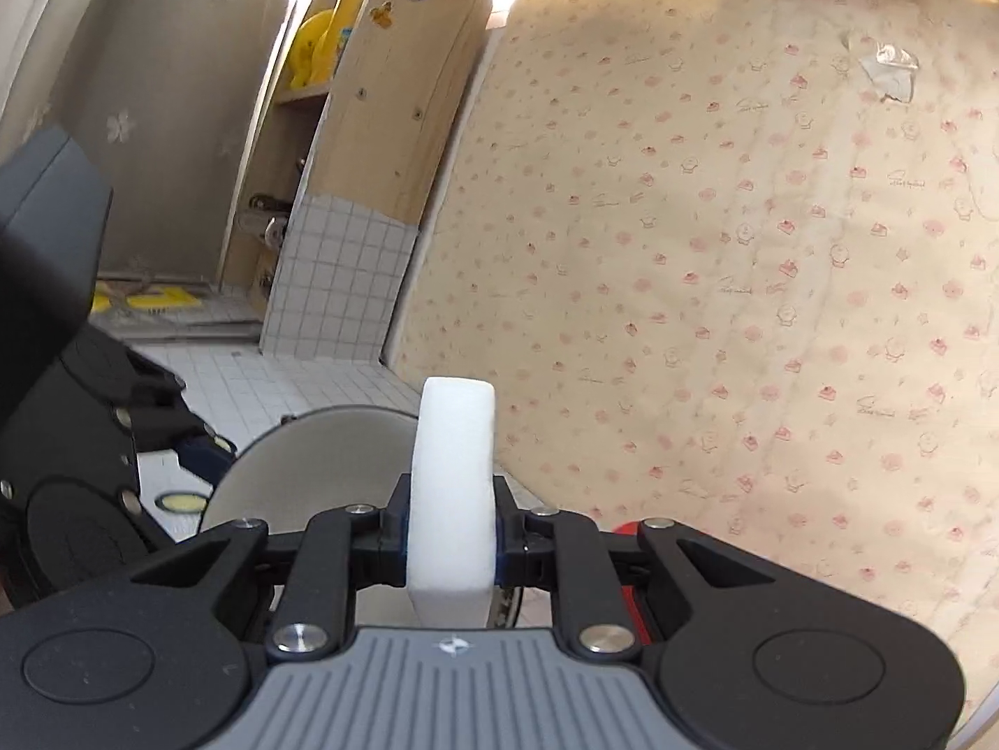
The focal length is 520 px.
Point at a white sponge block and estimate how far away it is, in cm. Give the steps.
Pixel: (453, 532)
Edge pixels: (411, 502), (494, 504)
Span in pixels = sqrt((494 - 411)**2 + (504 - 502)**2) = 83 px
True span ~ 1.7 cm
Depth = focal length * true span / span in pixels = 520 * 1.7 / 83 = 10.7 cm
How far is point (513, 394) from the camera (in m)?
0.412
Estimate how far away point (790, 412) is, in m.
0.241
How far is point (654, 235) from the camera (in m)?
0.311
